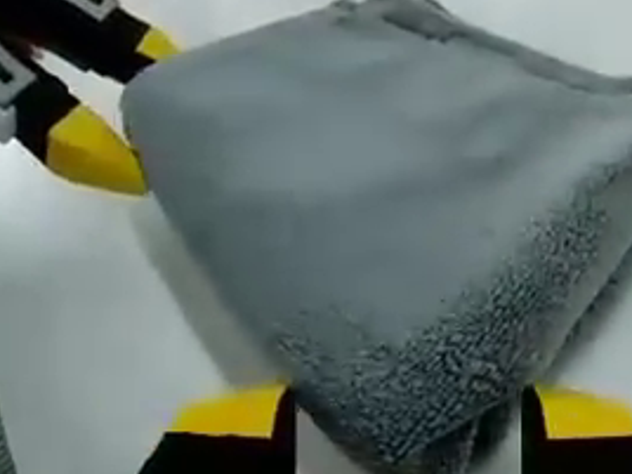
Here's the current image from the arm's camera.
The spot at pixel (69, 109) is how far from the camera? [centimeters] Roughly is fine. Just the number. 18
In this image, which is closer: the spot at pixel (173, 24) or the spot at pixel (588, 390)? spot at pixel (588, 390)
What's the distance to the spot at pixel (512, 135) from the camera position? [centimeters] Roughly is fine. Just the number. 15
Please identify which of the spot at pixel (180, 255) and the spot at pixel (166, 166) is nearest the camera. spot at pixel (166, 166)
Tell me the distance from the camera to the spot at pixel (79, 12). [centimeters] Roughly is fine. Just the number. 21
What distance is there between the spot at pixel (166, 166) and the spot at pixel (69, 109)? [centimeters] Roughly is fine. Just the number. 5
